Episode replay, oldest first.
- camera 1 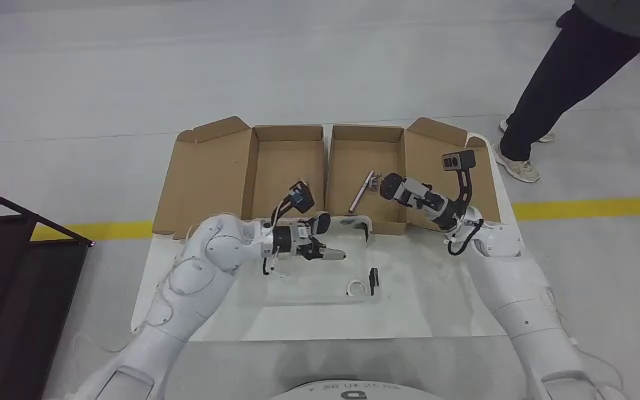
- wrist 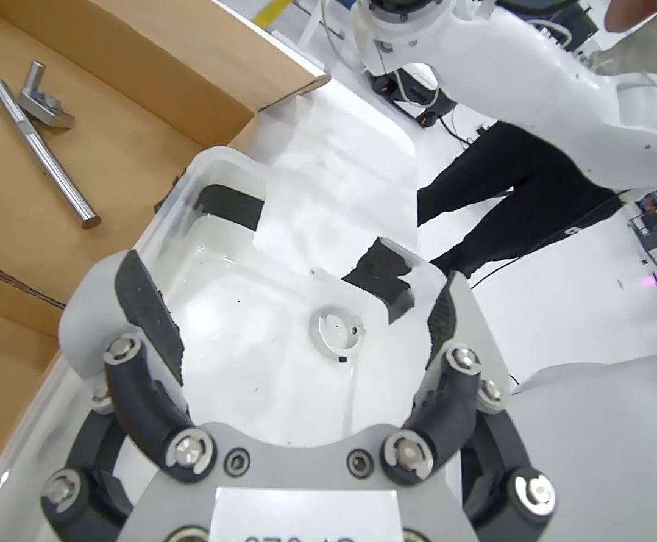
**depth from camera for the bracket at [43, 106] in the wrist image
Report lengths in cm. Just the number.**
18.7

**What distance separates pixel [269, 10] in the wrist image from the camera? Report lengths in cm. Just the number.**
181.3

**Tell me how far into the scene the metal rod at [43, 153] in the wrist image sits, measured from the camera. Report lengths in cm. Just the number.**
18.3

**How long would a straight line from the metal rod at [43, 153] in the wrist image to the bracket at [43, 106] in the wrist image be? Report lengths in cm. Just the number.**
4.2

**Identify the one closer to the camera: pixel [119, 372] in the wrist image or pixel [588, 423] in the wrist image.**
pixel [119, 372] in the wrist image

